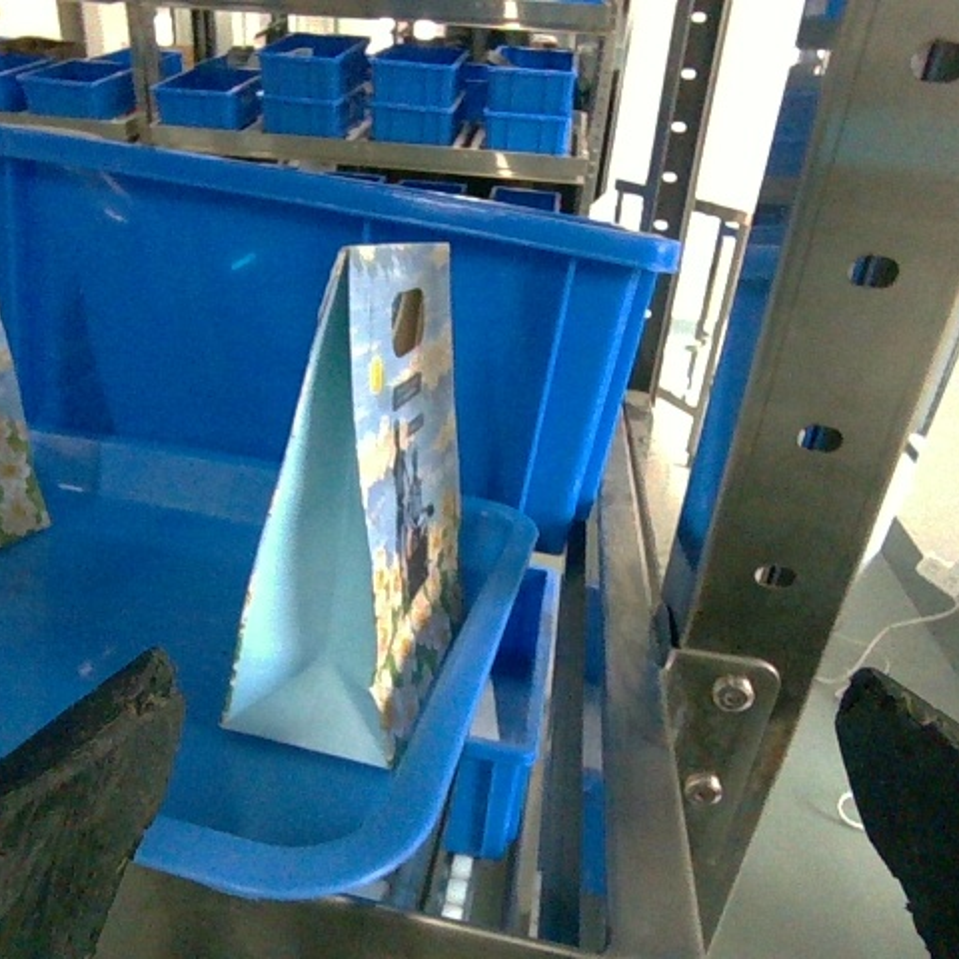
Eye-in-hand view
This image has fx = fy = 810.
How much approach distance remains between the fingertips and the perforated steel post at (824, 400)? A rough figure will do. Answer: 14 centimeters
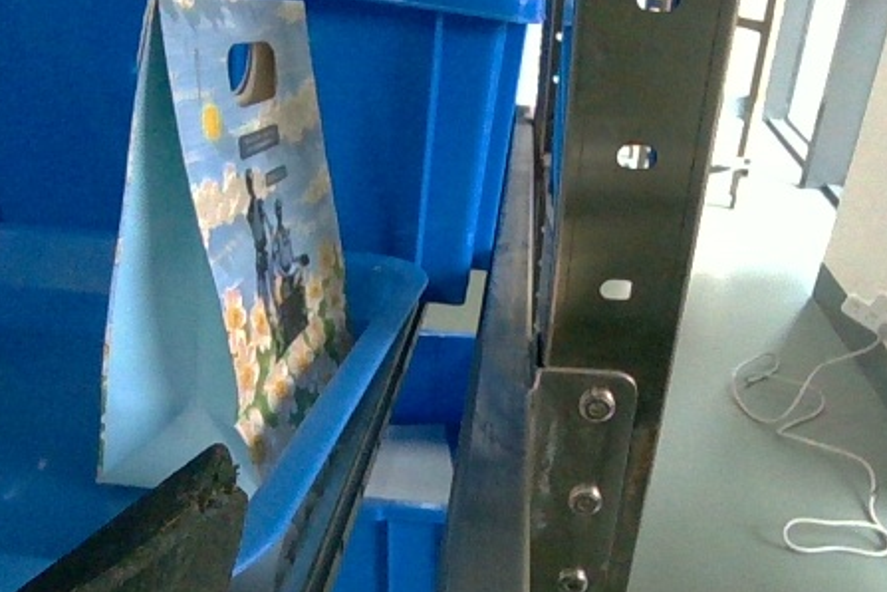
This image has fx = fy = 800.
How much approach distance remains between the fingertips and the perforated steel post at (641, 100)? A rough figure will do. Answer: 17 centimeters
